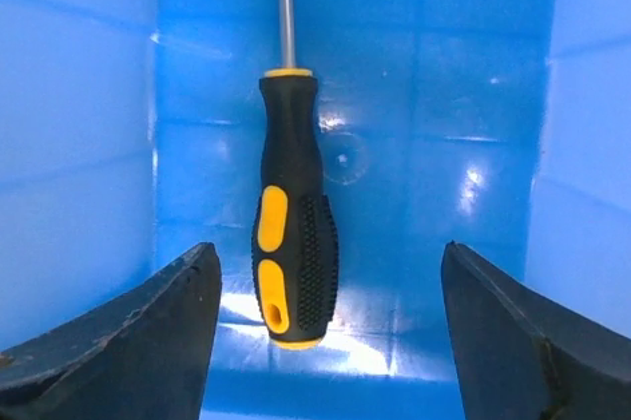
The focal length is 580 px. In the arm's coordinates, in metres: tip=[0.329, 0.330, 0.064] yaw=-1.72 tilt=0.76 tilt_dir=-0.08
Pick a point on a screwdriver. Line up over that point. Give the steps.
Screwdriver: at (296, 228)
Where the gripper would land: (340, 232)
Offset right in the image: about -0.013 m
Offset up in the image: about 0.003 m
Image right, in the arm's axes = (cos(yaw), sin(yaw)) = (cos(-1.72), sin(-1.72)) = (-0.149, -0.989)
Image up, in the arm's axes = (-sin(yaw), cos(yaw)) = (0.989, -0.149)
Move = offset right * image right + offset up * image up = -0.013 * (-0.149, -0.989) + 0.003 * (0.989, -0.149) = (0.005, 0.012) m
Goal = tip + move = (0.329, 0.330) + (0.005, 0.012) = (0.334, 0.342) m
Length of the move = sqrt(0.005^2 + 0.012^2) = 0.013 m
Already lined up (within 0.02 m)? 0.013 < 0.02, so yes
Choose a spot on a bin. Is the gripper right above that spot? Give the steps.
Bin: at (598, 30)
Where the gripper would land: (340, 232)
Offset right in the image: about 0.068 m
Offset up in the image: about 0.058 m
Image right, in the arm's axes = (cos(yaw), sin(yaw)) = (cos(-1.72), sin(-1.72)) = (-0.149, -0.989)
Image up, in the arm's axes = (-sin(yaw), cos(yaw)) = (0.989, -0.149)
Move = offset right * image right + offset up * image up = 0.068 * (-0.149, -0.989) + 0.058 * (0.989, -0.149) = (0.047, -0.076) m
Goal = tip + move = (0.329, 0.330) + (0.047, -0.076) = (0.376, 0.254) m
Length of the move = sqrt(0.047^2 + (-0.076)^2) = 0.089 m
Lined up (within 0.02 m)? 0.089 >= 0.02, so no
